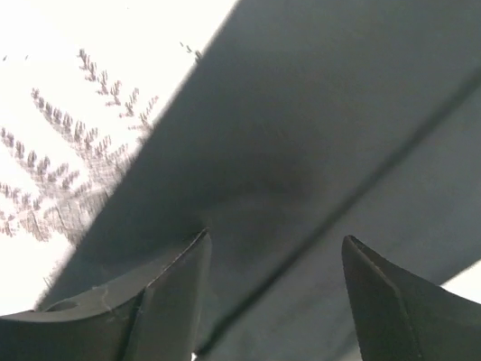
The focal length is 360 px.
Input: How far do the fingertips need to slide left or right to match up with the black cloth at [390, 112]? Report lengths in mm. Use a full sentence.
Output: The arm's lateral step to align the jaws with the black cloth at [390, 112] is 47 mm right.
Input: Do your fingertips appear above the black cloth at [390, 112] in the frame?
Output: No.
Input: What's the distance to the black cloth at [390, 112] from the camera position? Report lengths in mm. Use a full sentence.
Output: The black cloth at [390, 112] has a depth from the camera of 142 mm.
